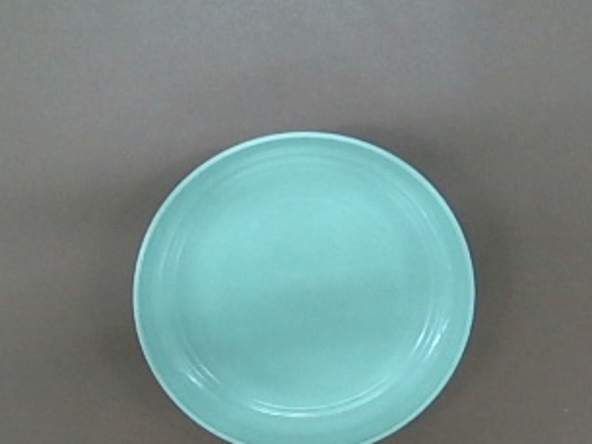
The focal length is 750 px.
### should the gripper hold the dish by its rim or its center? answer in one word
rim

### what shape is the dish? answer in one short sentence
it's round.

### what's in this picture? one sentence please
a shiny turquoise plate sits on a plain grayish-brown surface.

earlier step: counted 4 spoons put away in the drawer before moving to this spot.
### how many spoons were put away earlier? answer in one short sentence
4 spoons were put away.

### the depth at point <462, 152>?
The camera depth at point <462, 152> is 446 millimetres.

